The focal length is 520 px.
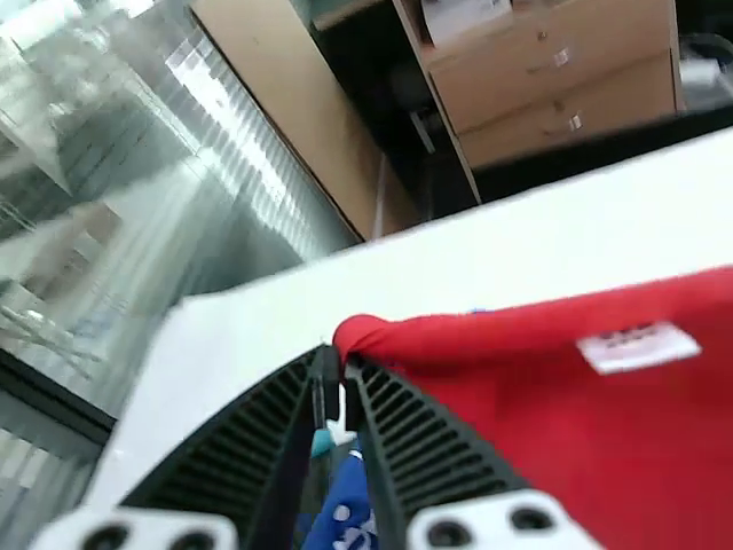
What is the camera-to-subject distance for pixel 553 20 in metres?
1.218

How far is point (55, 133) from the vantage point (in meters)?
0.731

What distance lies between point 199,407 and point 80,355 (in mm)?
221

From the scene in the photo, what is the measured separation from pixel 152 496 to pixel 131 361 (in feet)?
2.348

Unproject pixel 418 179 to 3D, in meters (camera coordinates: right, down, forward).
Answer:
(0.215, -0.393, 2.127)

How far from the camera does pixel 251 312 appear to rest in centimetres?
63.1

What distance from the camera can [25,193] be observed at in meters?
0.667

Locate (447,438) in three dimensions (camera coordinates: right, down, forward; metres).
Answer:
(0.014, 0.029, 0.092)

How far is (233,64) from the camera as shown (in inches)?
46.51

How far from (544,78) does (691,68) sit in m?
0.644

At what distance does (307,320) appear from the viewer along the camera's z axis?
572 mm

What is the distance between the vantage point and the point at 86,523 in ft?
0.231

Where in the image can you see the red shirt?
[550, 391]

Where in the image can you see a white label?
[636, 345]

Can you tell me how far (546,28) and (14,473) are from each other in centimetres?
132.1

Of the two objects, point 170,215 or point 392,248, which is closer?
point 392,248

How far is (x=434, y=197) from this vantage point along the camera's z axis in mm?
1993

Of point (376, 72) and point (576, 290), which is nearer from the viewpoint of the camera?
point (576, 290)

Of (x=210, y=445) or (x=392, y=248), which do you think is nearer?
(x=210, y=445)
